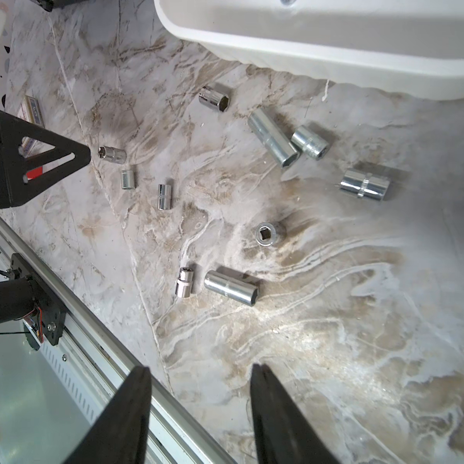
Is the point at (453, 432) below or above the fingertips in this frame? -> below
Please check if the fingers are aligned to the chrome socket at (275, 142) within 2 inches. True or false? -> false
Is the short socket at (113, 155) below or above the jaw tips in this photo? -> above
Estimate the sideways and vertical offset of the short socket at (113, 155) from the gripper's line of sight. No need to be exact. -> left by 4 inches, up by 1 inch
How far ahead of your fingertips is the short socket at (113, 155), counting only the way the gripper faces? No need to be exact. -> 10 inches
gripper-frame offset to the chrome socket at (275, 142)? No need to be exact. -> right by 2 inches, up by 2 inches, forward by 6 inches
